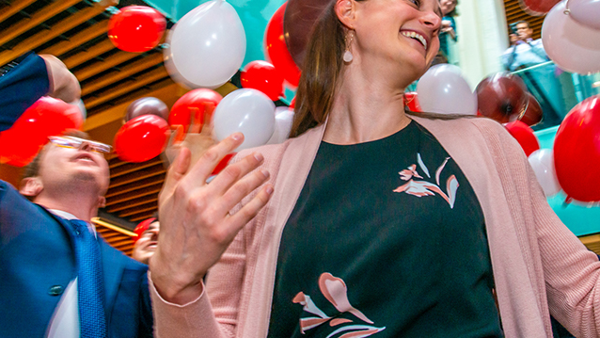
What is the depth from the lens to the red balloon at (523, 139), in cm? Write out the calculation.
Edges: (513, 121), (535, 150)
Actual span across the line of sight: about 16.9 cm
Apparent span = sqrt((535 - 513)^2 + (150 - 121)^2) = 36 px
Focal length: about 670 px
Distance = focal length * actual span / apparent span = 670 * 16.9 / 36 = 314.5 cm
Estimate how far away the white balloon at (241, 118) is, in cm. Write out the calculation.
Edges: (211, 121), (275, 121)
Actual span across the line of sight: about 24.9 cm
Apparent span = 275 - 211 = 64 px
Distance = focal length * actual span / apparent span = 670 * 24.9 / 64 = 260.7 cm
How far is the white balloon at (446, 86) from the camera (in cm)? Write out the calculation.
Edges: (417, 94), (475, 94)
Actual span across the line of sight: about 24.0 cm
Apparent span = 475 - 417 = 58 px
Distance = focal length * actual span / apparent span = 670 * 24.0 / 58 = 277.2 cm
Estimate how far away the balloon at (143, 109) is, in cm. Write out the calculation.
Edges: (125, 112), (169, 110)
Actual span across the line of sight: about 22.2 cm
Apparent span = sqrt((169 - 125)^2 + (112 - 110)^2) = 44 px
Distance = focal length * actual span / apparent span = 670 * 22.2 / 44 = 338.0 cm
